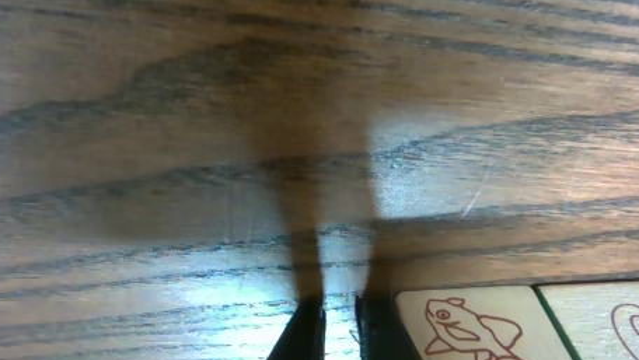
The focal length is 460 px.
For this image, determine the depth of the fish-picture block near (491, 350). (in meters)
0.083 m
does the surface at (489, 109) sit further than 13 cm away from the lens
no
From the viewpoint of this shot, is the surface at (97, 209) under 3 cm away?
no
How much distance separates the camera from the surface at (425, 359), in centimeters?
8.2 cm
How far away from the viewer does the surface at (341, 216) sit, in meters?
0.082 m
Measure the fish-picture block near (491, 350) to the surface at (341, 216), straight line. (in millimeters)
37 mm
